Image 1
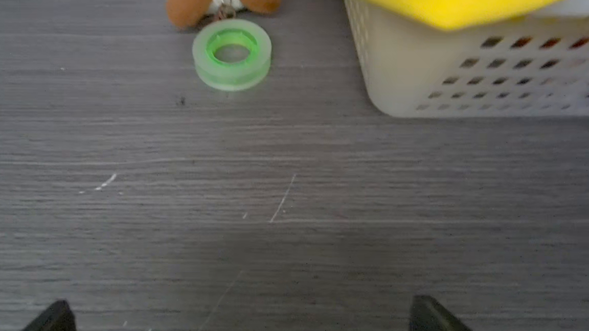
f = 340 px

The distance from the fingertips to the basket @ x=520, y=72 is 0.157 m.
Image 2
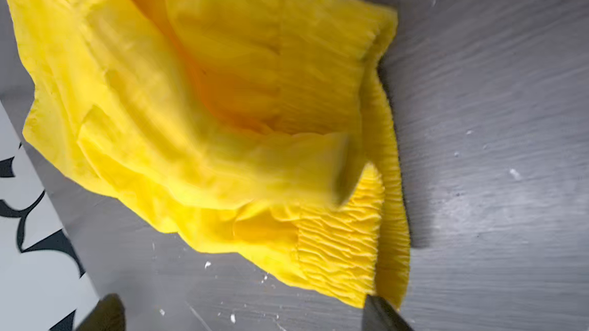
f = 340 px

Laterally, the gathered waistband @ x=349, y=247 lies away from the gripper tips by 0.056 m to the right.
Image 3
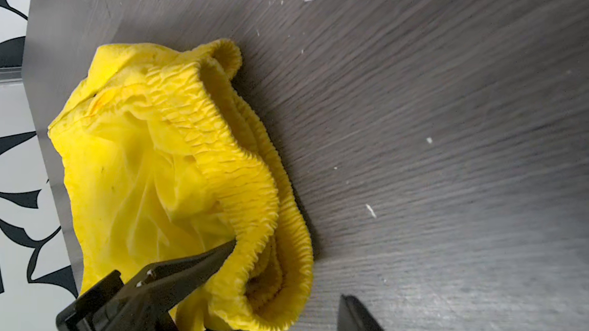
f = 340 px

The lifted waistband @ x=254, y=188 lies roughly 0.092 m from the fingertips.
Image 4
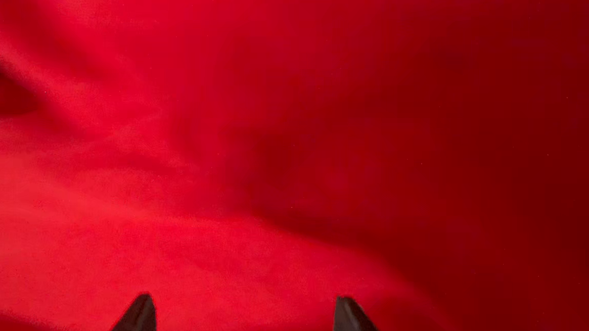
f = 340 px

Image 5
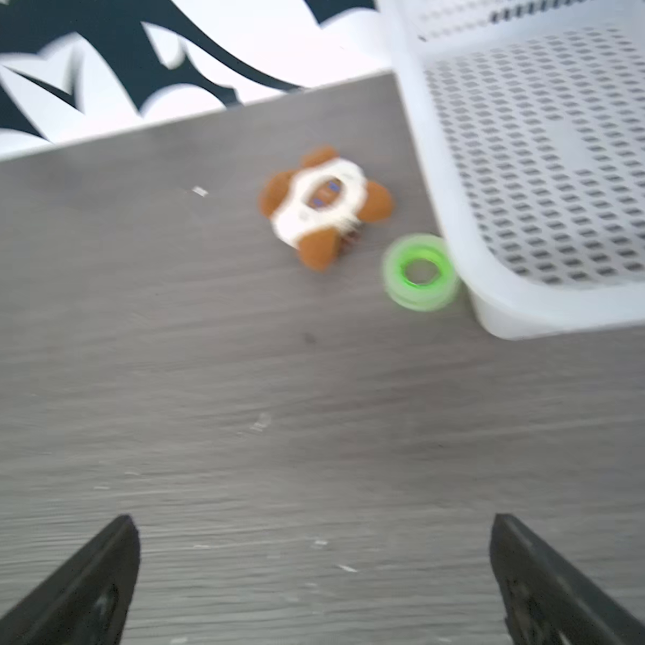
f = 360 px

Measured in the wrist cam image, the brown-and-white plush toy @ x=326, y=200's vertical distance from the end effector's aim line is 0.046 m up.
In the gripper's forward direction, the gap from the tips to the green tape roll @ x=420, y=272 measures 0.176 m.
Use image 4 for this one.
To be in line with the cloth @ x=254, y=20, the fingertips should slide 0.004 m to the right.
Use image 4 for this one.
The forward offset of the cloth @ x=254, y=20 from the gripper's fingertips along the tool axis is 0.052 m.
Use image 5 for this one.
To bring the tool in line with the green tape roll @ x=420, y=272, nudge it right.
